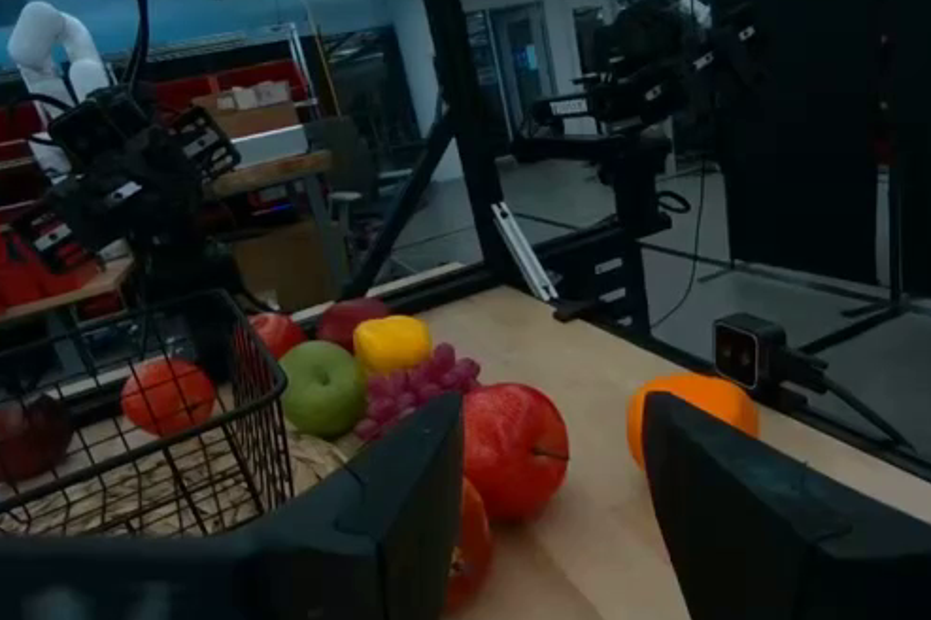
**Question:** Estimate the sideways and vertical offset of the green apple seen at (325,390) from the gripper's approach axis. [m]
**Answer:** left: 0.162 m, then down: 0.172 m

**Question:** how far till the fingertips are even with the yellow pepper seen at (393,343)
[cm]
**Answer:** 40.6 cm

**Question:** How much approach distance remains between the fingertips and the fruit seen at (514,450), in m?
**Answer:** 0.211 m

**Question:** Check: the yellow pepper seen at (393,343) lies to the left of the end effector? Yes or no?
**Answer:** yes

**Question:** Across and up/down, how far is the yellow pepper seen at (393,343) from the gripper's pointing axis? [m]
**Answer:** left: 0.114 m, then down: 0.151 m

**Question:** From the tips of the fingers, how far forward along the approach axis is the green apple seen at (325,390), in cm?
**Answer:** 35.6 cm

